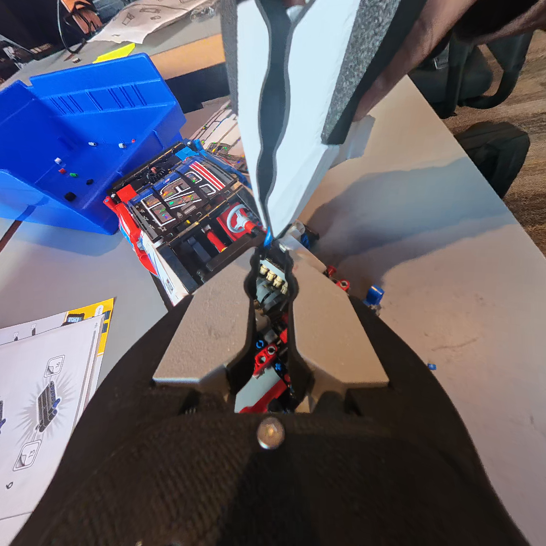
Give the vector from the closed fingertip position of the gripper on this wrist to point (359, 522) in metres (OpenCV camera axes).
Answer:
(0.015, 0.057, -0.114)

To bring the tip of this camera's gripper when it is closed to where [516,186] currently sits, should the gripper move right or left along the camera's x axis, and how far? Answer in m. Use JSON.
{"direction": "right", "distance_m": 1.010}

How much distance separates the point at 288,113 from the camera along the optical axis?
0.098m

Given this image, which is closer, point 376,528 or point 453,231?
point 376,528

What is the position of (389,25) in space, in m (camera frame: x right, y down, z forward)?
(0.033, -0.070, 0.065)

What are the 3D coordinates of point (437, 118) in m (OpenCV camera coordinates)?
(0.182, -0.172, 0.254)

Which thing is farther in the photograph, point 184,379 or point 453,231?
point 453,231

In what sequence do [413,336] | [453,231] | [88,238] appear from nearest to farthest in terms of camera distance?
[413,336] < [453,231] < [88,238]

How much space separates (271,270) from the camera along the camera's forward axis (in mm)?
154

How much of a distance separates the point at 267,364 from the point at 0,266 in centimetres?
39.8

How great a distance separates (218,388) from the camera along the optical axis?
2.64 inches

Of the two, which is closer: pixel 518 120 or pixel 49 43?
pixel 49 43

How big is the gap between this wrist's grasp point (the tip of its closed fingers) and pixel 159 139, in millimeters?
254

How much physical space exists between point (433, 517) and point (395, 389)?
0.026 meters

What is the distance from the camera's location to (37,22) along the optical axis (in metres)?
0.503

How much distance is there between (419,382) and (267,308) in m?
0.096

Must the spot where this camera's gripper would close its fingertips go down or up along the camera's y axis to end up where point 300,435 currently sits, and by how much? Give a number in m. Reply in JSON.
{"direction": "down", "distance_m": 0.050}

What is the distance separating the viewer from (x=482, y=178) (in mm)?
202

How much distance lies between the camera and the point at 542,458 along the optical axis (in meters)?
0.113

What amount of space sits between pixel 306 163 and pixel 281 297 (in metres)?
0.082

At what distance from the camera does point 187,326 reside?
0.080m

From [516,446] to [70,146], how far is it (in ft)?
2.231

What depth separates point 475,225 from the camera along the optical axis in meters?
0.182

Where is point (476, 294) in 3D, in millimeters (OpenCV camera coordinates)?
(140, 15, 158)

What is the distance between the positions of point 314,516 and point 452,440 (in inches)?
1.43

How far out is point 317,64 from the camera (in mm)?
82

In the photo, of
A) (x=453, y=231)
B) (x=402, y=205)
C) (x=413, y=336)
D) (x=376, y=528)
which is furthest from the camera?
(x=402, y=205)
